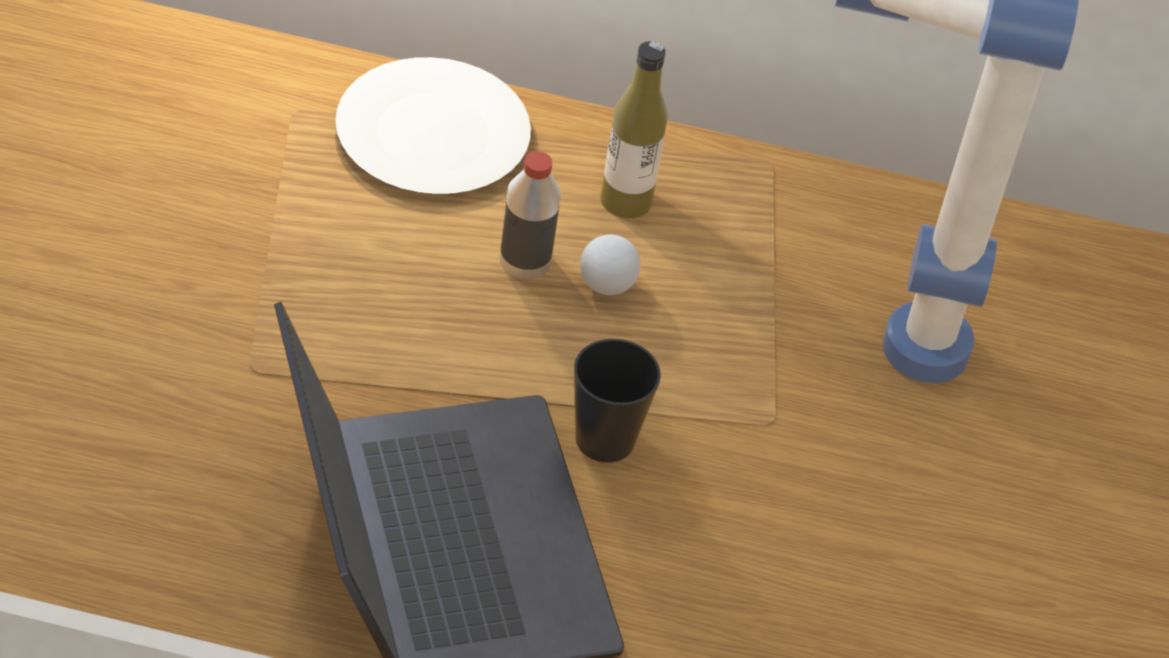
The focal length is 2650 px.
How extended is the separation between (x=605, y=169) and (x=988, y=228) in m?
0.47

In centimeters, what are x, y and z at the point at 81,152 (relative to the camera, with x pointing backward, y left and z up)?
(-300.5, 57.0, 20.0)

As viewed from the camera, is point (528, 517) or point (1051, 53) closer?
point (1051, 53)

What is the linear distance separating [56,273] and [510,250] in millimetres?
494

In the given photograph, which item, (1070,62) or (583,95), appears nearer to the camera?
(1070,62)

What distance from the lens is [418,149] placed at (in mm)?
3059

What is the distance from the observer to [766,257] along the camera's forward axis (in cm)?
300.9

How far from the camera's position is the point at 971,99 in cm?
332.1

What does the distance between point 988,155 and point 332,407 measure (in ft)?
2.36

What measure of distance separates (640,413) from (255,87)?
691mm

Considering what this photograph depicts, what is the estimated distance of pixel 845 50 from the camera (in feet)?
10.85

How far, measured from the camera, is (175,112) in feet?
10.05

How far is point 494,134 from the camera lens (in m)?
3.09

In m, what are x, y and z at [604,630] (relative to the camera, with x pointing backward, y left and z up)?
(-2.625, -0.019, -0.299)

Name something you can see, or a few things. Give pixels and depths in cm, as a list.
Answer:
- laptop [457, 527]: 269.1 cm
- plate [432, 125]: 308.7 cm

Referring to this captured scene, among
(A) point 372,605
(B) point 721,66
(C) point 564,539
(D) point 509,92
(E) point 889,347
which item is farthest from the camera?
(B) point 721,66

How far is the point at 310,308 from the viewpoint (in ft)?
9.46

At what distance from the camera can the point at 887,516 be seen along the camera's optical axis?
278.0 cm
